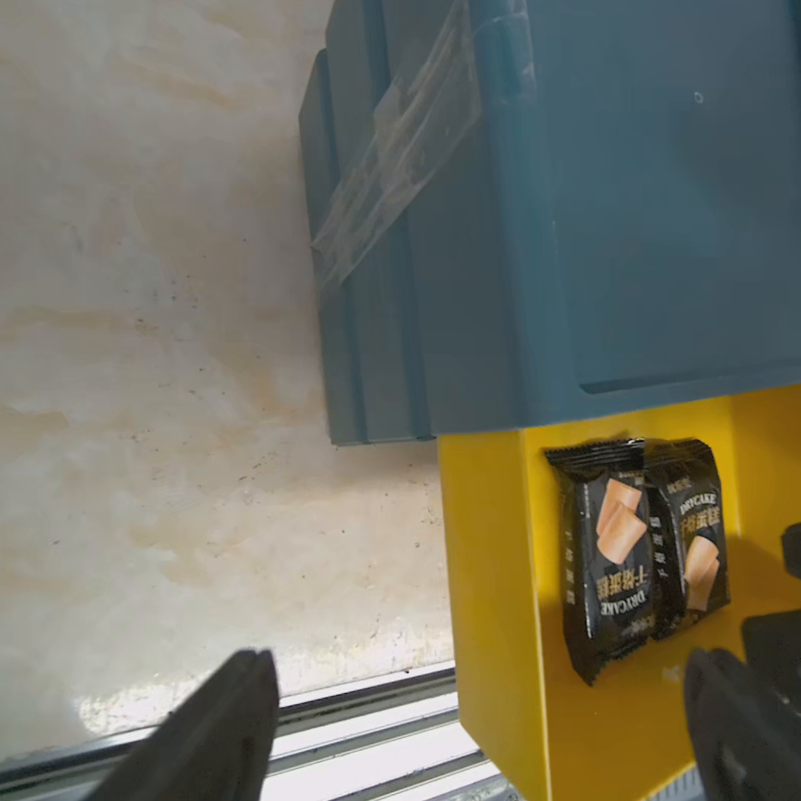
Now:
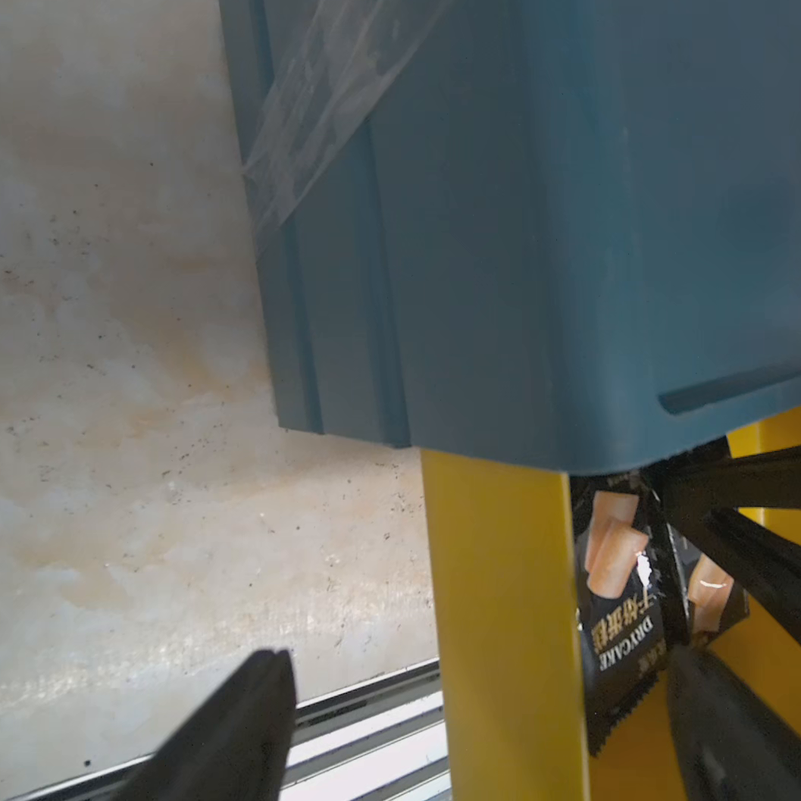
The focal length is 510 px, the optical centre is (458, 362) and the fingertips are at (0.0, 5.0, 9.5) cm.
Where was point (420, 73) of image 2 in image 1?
[438, 186]
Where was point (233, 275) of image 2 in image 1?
[300, 323]
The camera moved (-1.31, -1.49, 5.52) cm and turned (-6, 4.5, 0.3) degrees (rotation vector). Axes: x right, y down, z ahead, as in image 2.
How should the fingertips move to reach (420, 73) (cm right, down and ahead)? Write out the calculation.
In image 1: (438, 186)
Lens distortion: small
With the camera's turn undone = (438, 186) rotated by (6, -4.5, -0.3) degrees = (395, 123)
Shift in y = 123 - 73 = 50 px
Pixels from centre = 123 - 362 = -239 px
Depth = (focal length * move down - pixels from centre * move ahead) / shift = (510 * (-1.49) - (-239) * 5.52) / 50 = (-759.9 - (-1319.28)) / 50 = 559.38 / 50 = 11.2 cm
Right of the camera ~ -0.8 cm
Down from the camera ~ -6.0 cm
Offset = (right, down, depth) - fingertips = (-0.8, -6.0, 11.2) - (0.0, 5.0, 9.5) = (-0.8, -11.0, 1.7) cm
Would closing now pinch that exact spot? no
